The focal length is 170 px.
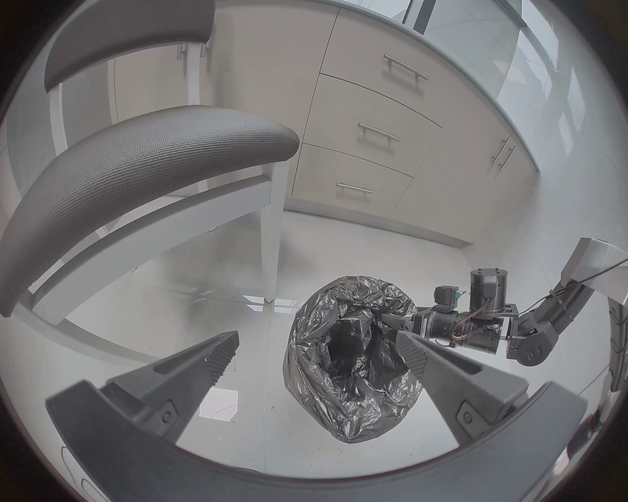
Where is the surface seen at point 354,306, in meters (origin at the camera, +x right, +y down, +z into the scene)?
(0.068, 0.093, 0.276)

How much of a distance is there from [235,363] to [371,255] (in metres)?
0.643

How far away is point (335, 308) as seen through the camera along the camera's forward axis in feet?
0.841

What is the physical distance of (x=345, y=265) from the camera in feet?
2.154

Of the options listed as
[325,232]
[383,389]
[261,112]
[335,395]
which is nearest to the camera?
[335,395]

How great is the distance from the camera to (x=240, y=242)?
0.599m

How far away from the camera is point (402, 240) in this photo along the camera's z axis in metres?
0.875

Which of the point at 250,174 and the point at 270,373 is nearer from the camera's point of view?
the point at 270,373

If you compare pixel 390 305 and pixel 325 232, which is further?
pixel 325 232

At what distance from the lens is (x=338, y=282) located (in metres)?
0.288

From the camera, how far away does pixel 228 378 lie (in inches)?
12.95

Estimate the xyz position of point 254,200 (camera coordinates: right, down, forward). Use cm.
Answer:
(-7.1, -6.1, 19.2)

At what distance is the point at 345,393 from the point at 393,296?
0.638ft

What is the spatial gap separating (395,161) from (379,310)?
0.532 metres

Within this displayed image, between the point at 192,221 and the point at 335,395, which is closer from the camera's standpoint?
the point at 192,221

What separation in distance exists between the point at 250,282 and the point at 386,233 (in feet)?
2.359

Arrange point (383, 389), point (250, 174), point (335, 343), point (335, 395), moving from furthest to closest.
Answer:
1. point (250, 174)
2. point (335, 343)
3. point (383, 389)
4. point (335, 395)

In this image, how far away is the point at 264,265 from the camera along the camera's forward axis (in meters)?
0.344

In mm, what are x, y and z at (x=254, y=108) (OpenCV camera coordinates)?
(-179, -431, 402)

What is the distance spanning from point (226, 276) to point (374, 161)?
0.639m

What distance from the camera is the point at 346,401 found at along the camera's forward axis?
16.7cm

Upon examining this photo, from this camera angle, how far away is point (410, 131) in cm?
44.8

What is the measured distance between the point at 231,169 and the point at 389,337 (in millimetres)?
348
